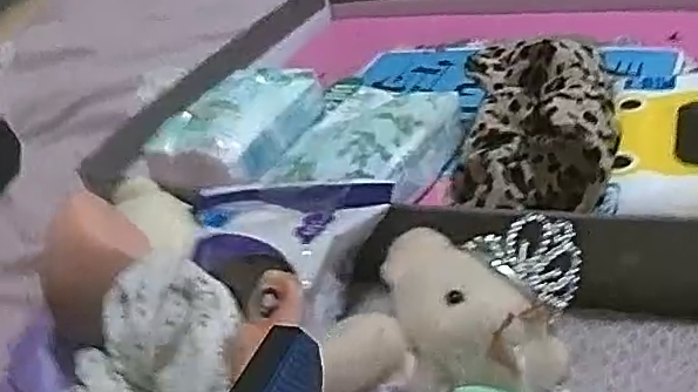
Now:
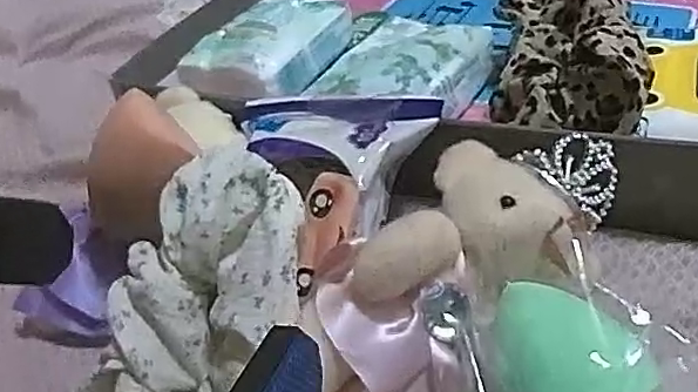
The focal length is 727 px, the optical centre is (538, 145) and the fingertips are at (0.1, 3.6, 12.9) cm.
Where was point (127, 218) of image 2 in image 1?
[75, 324]
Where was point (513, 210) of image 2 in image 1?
[459, 307]
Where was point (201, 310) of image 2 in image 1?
out of view
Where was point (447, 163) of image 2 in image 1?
[395, 255]
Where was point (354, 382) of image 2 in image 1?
out of view
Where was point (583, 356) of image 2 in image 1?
out of view
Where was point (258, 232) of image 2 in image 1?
[185, 350]
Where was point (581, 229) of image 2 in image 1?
[539, 320]
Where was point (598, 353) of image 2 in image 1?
out of view
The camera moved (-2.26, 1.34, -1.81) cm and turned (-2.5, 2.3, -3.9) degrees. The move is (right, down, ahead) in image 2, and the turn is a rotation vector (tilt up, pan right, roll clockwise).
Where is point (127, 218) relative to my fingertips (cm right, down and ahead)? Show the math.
Match in image 1: (75, 324)
Lens distortion: too large to triangulate
Depth ≈ 20.1 cm
Right of the camera ≈ -12.9 cm
Down from the camera ≈ 2.3 cm
From the fingertips = (right, down, depth) − fingertips = (-12.9, 2.3, 20.1) − (0.1, 3.6, 12.9) = (-13.0, -1.3, 7.2) cm
Would closing now pinch that exact spot? no
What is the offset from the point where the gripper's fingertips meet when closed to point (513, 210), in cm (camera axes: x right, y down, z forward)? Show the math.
Match in image 1: (459, 307)
Lens distortion: small
Corrected for the turn = (459, 307) rotated by (2.5, -2.3, 3.9) degrees = (420, 268)
Shift in x = 420 − 513 = -93 px
Pixels from centre = 420 − 538 = -118 px
Depth = (focal length × move right − pixels from centre × move ahead) / shift = (727 × (-2.26) − (-118) × (-1.81)) / (-93) = (-1643.02 − 213.58) / (-93) = -1856.6 / (-93) = 20.0 cm
Right of the camera = (x − centre x) × depth / focal length = (513 − 538) × 20.0 / 727 = -0.7 cm
Down from the camera = (y − centre y) × depth / focal length = (210 − 145) × 20.0 / 727 = 1.8 cm
From the fingertips = (right, down, depth) − fingertips = (-0.7, 1.8, 20.0) − (0.1, 3.6, 12.9) = (-0.8, -1.8, 7.1) cm
Would closing now pinch that exact spot? no
